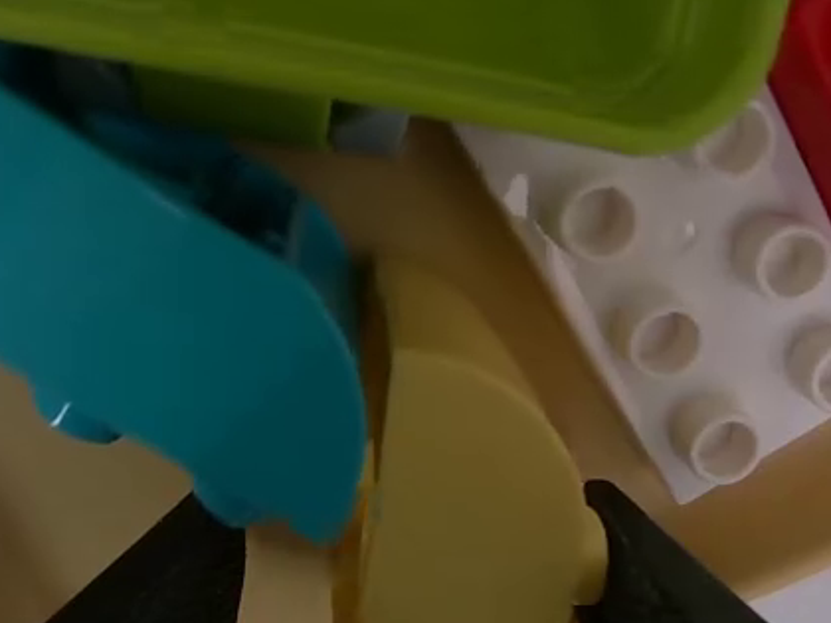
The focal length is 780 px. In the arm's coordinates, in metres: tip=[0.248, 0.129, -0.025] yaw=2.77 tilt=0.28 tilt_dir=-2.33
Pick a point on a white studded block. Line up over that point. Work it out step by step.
White studded block: pixel (691, 285)
Going straight down, the gripper lands at: (404, 525)
Error right in the image ~ 0.032 m
Error up in the image ~ 0.030 m
Image right, in the arm's axes = (cos(yaw), sin(yaw)) = (cos(2.77), sin(2.77)) = (-0.932, 0.363)
Image up, in the arm's axes = (-sin(yaw), cos(yaw)) = (-0.363, -0.932)
Move = error right * image right + error up * image up = 0.032 * (-0.932, 0.363) + 0.030 * (-0.363, -0.932) = (-0.041, -0.016) m
New position = tip + move = (0.248, 0.129) + (-0.041, -0.016) = (0.207, 0.113) m
Length of the move = sqrt((-0.041)**2 + (-0.016)**2) = 0.044 m
Lined up already (within 0.02 m)? 0.044 >= 0.02, so no
